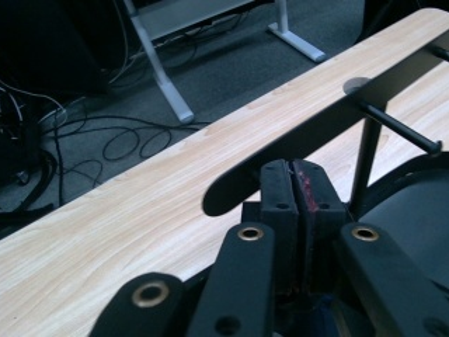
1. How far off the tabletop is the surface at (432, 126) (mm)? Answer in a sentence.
Measured up from the tabletop, the surface at (432, 126) is at 0 mm.
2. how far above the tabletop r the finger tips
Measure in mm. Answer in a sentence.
To bring its tips level with the tabletop, the hand must descend 196 mm.
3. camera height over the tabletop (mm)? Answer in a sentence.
The camera is 290 mm above the tabletop.
